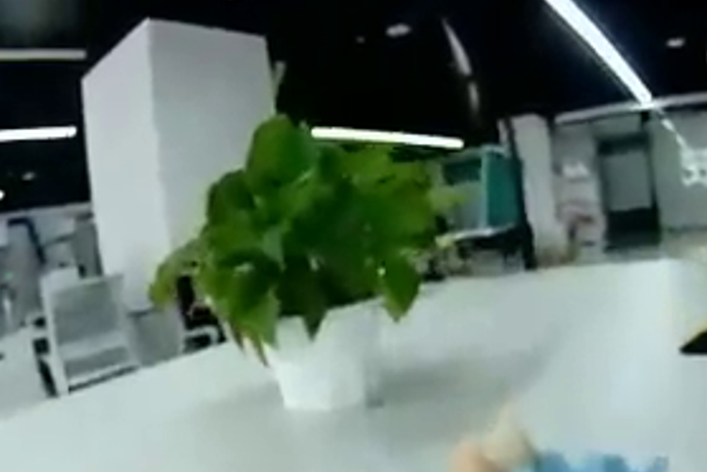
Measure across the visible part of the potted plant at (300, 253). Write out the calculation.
True size ~ 25.0 cm
Opposite edges: (255, 348), (353, 147)
Size in pixels = sqrt((353 - 255)**2 + (348 - 147)**2) = 224 px
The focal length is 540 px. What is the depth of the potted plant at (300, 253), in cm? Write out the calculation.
Distance from the camera = focal length * true size / size in pixels = 540 * 25.0 / 224 = 60.3 cm
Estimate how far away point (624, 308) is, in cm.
94.9
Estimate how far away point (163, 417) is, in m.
0.71
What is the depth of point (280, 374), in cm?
67.7
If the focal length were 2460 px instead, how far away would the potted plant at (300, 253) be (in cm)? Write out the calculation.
Distance from the camera = focal length * true size / size in pixels = 2460 * 25.0 / 224 = 274.6 cm
